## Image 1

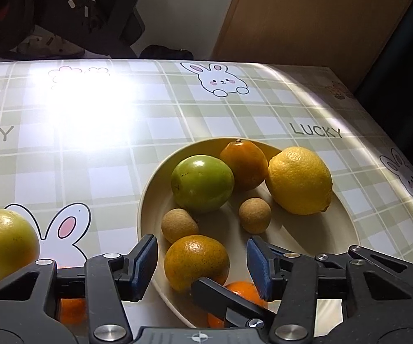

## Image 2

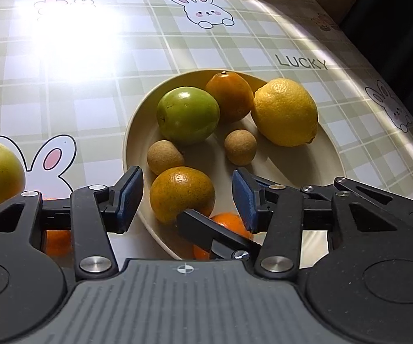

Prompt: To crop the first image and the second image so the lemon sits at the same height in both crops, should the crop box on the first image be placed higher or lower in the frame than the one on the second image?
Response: lower

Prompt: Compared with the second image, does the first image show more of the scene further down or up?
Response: up

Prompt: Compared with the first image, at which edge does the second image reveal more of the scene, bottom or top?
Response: bottom

